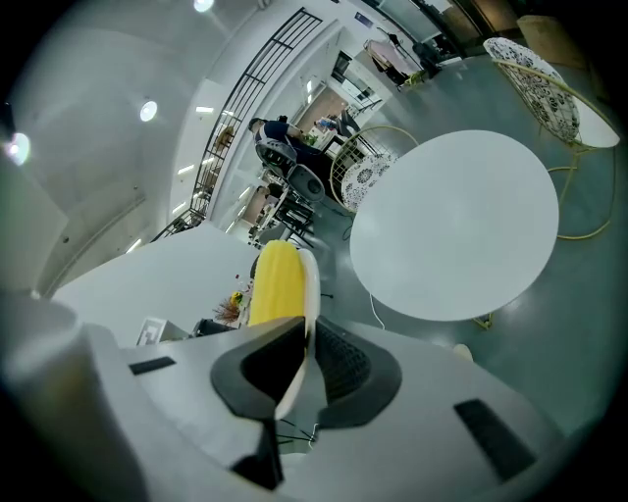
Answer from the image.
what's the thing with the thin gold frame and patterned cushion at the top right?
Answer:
it's a chair.
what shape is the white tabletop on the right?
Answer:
the white tabletop is round.
Compare the depth of pixel (x=196, y=186) and the corn near (x=275, y=283); which is closer to the camera? Answer in a sentence.
Answer:
In the comparison between pixel (x=196, y=186) and the corn near (x=275, y=283), the closer to the camera is the corn near (x=275, y=283).
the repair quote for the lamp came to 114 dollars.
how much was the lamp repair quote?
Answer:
the quote was 114 dollars.
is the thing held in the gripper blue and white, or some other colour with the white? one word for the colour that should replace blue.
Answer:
yellow
